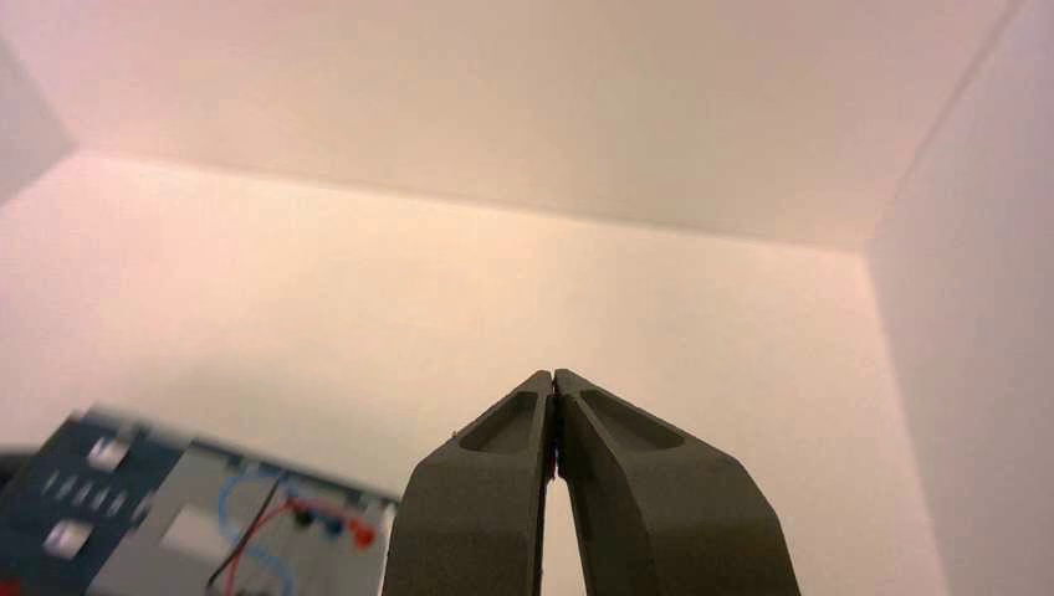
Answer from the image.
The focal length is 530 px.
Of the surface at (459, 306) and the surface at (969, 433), the surface at (459, 306) is lower.
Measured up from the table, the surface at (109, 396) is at 0.0 centimeters.
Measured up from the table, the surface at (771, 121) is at 15.3 centimeters.
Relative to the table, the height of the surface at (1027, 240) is 17.6 centimeters.
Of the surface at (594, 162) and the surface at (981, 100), the surface at (594, 162) is lower.
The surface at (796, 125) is 15.1 centimeters above the table.
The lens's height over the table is 45.7 centimeters.
